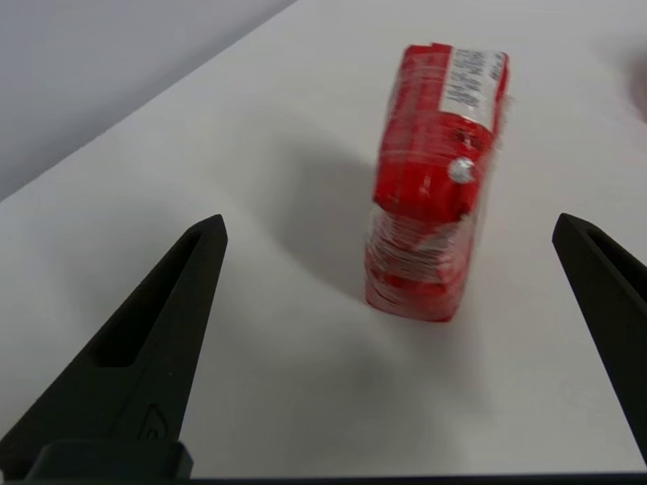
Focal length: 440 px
<question>how far away is the milk at pixel (433, 195) from the camera in this shot</question>
<answer>9.8cm.</answer>
<question>What is the true 3D distance from the milk at pixel (433, 195) to the point at (428, 159)?</question>
<answer>0.9cm.</answer>
<question>Need depth of the point at (275, 235) from the camera.</question>
<answer>19.9cm.</answer>
